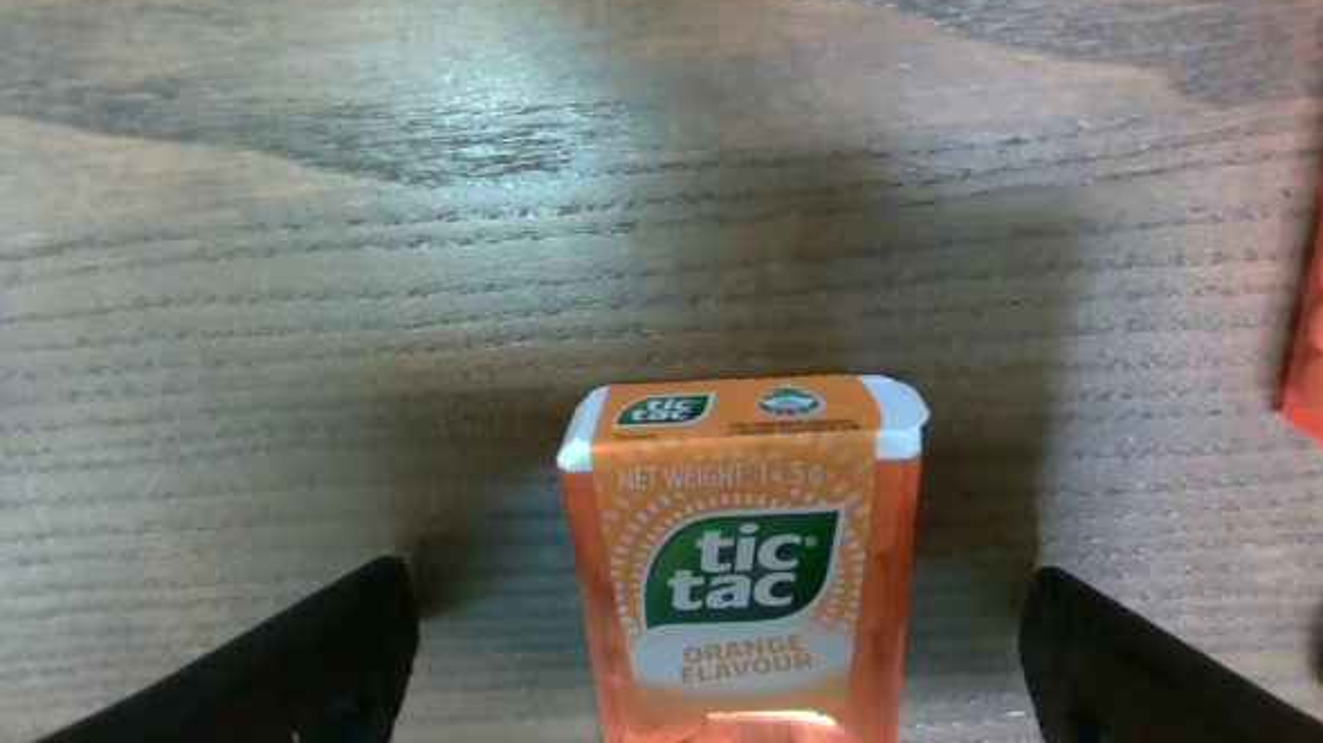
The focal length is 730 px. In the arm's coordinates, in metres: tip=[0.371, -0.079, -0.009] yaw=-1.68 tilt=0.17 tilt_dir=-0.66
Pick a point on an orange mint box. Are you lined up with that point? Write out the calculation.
Orange mint box: at (744, 553)
Going straight down, the gripper lands at: (705, 610)
Offset right in the image ≈ 0.004 m
Offset up in the image ≈ 0.018 m
Image right, in the arm's axes = (cos(yaw), sin(yaw)) = (cos(-1.68), sin(-1.68)) = (-0.109, -0.994)
Image up, in the arm's axes = (-sin(yaw), cos(yaw)) = (0.994, -0.109)
Move = offset right · image right + offset up · image up = 0.004 · (-0.109, -0.994) + 0.018 · (0.994, -0.109) = (0.017, -0.006) m
Target = tip + move = (0.371, -0.079) + (0.017, -0.006) = (0.388, -0.085) m
Distance to move = √(0.017² + (-0.006)²) = 0.018 m
Lined up (within 0.02 m)? 0.018 < 0.02, so yes
